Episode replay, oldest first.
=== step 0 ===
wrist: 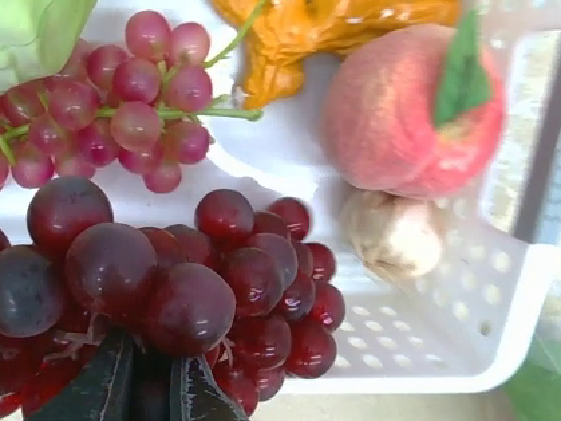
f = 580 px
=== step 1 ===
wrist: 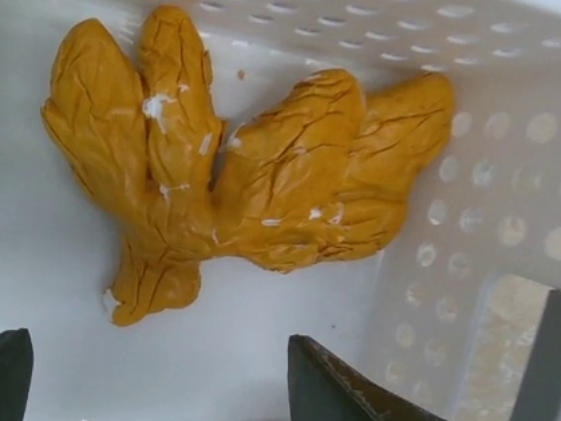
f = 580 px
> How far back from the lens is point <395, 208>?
Maybe 20.8 cm.
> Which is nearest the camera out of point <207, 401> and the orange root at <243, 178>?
Should be the orange root at <243, 178>.
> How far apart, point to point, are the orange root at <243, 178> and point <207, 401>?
My estimate is 8.7 cm.
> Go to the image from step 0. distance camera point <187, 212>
Approximately 28.3 cm.
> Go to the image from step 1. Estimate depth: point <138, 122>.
It's roughly 16.4 cm from the lens.
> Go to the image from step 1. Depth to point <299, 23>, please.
Somewhere near 17.2 cm.
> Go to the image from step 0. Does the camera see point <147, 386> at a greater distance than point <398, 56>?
no
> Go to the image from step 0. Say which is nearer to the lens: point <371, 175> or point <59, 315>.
Point <59, 315>, I think.
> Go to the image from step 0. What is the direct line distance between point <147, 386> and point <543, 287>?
19.6 cm
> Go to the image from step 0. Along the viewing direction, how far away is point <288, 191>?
The depth is 29.5 cm.
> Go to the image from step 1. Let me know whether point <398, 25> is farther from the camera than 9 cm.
yes
